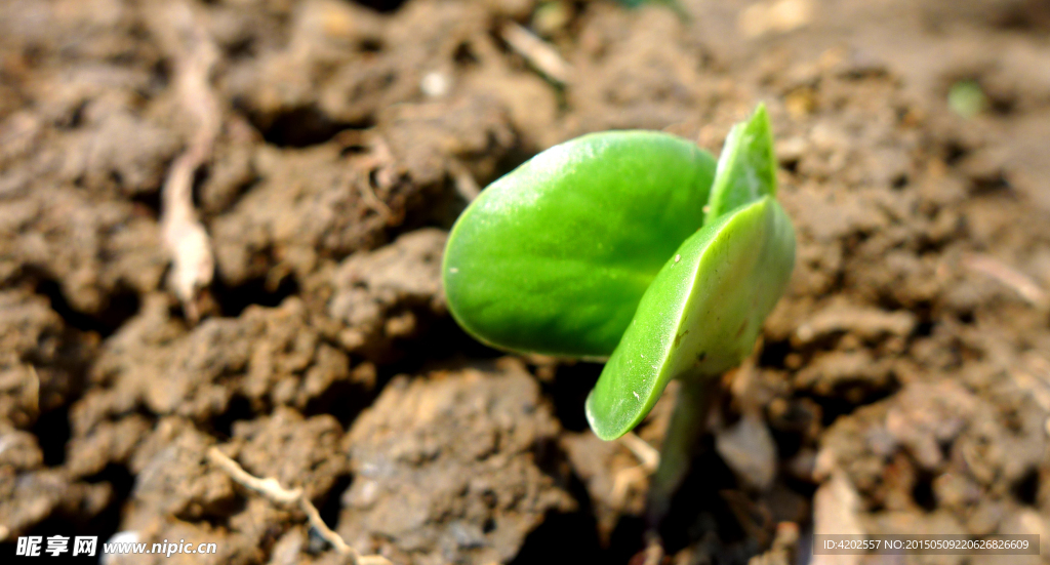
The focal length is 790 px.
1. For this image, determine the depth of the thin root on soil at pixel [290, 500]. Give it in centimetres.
9.2 cm
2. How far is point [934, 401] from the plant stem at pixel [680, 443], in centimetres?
4.1 cm
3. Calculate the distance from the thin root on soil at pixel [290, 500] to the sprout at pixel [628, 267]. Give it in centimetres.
4.8 cm
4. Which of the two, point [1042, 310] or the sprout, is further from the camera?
Point [1042, 310]
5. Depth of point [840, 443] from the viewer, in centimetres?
11.1 cm
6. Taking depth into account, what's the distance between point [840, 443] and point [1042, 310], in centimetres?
5.3 cm
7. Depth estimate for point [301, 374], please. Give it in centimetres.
10.2 cm
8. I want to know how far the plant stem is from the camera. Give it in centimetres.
9.9 cm
